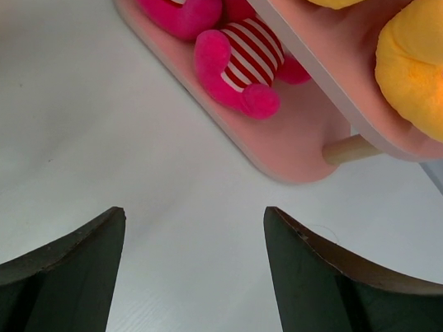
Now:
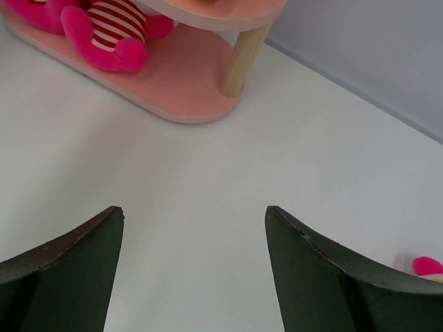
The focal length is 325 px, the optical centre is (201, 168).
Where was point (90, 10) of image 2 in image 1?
[229, 33]
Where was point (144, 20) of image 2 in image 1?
[282, 61]
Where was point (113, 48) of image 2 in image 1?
[242, 88]
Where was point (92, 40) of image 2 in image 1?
[222, 73]
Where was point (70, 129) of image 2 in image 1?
[161, 156]
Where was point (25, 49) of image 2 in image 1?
[129, 38]
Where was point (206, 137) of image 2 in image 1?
[291, 199]
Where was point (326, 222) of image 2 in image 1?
hidden
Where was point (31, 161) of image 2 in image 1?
[116, 185]
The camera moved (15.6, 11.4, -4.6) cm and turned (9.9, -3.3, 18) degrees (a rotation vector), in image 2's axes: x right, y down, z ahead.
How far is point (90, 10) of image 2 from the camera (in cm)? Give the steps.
In image 1: (229, 33)
Lens distortion: small
Corrected for the turn = (229, 33) rotated by (-9.9, 3.3, -18) degrees = (213, 89)
Disparity in x = 213 - 90 = 123 px
Pixels from centre = 213 - 201 = 12 px
Depth = (focal length × move right - pixels from centre × move ahead) / disparity = (325 × 15.6 - 12 × (-4.6)) / 123 = (5070 - (-55.2)) / 123 = 5125.2 / 123 = 41.7 cm
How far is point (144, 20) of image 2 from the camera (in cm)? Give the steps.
In image 1: (282, 61)
Lens distortion: small
Corrected for the turn = (282, 61) rotated by (-9.9, 3.3, -18) degrees = (270, 97)
Disparity in x = 270 - 144 = 126 px
Pixels from centre = 270 - 201 = 69 px
Depth = (focal length × move right - pixels from centre × move ahead) / disparity = (325 × 15.6 - 69 × (-4.6)) / 126 = (5070 - (-317.4)) / 126 = 5387.4 / 126 = 42.8 cm
